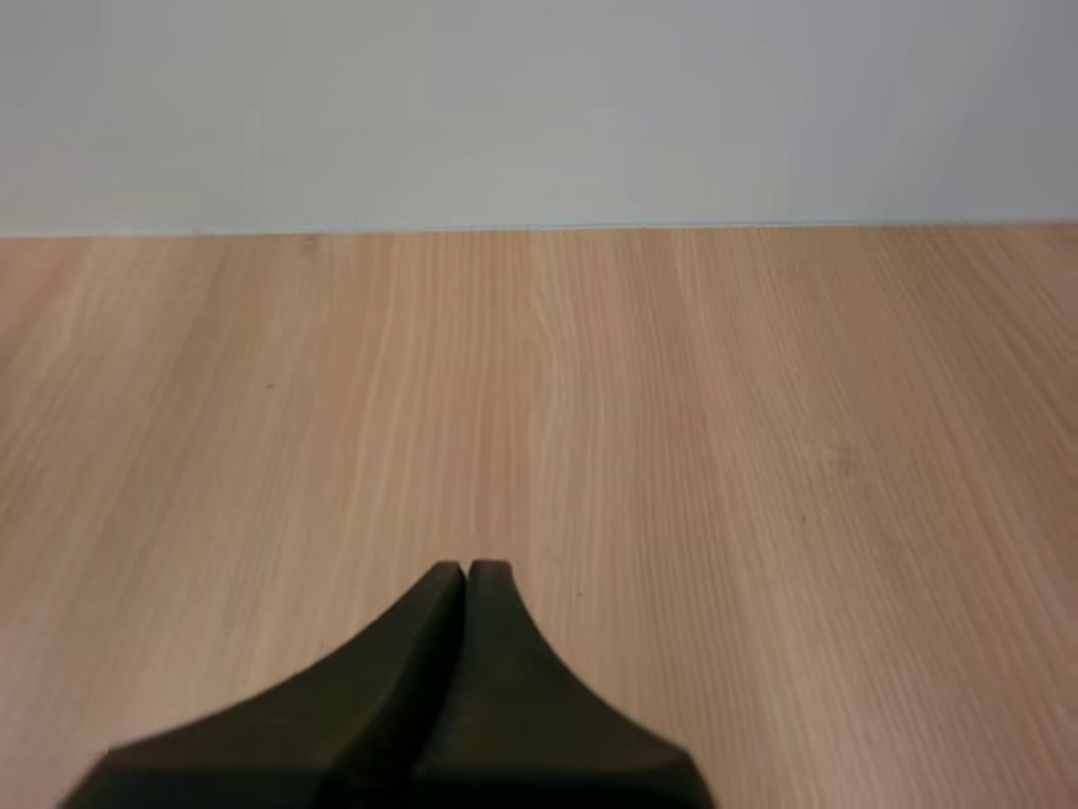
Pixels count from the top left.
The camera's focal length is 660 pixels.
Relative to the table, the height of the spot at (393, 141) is 61 millimeters.
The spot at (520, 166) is 45 millimeters above the table.
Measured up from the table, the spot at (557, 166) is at 44 millimeters.
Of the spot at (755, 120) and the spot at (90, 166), the spot at (755, 120) is higher.
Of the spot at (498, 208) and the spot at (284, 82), the spot at (498, 208) is lower.
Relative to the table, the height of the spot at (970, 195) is 22 millimeters.
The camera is 250 millimeters above the table.
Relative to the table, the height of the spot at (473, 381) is 0 millimeters.
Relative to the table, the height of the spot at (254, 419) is 0 millimeters.
